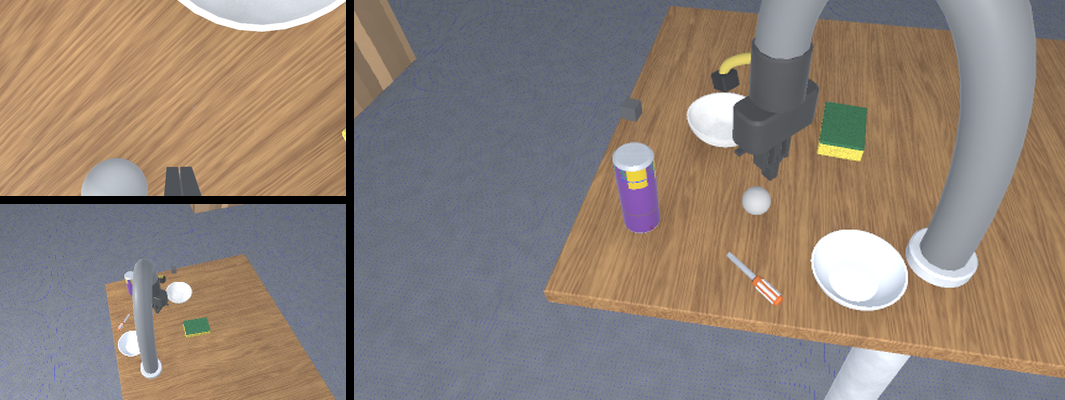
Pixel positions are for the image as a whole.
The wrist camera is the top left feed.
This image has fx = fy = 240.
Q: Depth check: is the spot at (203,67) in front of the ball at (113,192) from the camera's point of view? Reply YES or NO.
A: NO
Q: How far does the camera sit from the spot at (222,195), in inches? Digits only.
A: 7.4
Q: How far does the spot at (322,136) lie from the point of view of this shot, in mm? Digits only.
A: 183
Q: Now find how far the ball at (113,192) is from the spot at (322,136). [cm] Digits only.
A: 15.7
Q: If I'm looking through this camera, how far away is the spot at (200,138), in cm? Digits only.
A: 17.2
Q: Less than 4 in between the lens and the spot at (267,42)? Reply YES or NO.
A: NO
